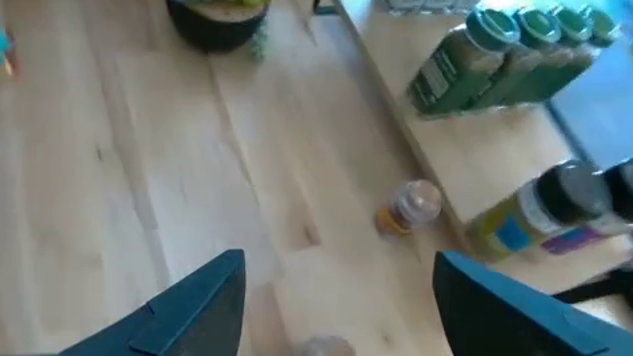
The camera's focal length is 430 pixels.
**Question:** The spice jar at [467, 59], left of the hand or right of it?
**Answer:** Right, as far as I can tell.

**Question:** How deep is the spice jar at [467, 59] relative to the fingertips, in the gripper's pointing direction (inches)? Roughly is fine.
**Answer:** 11 in ahead.

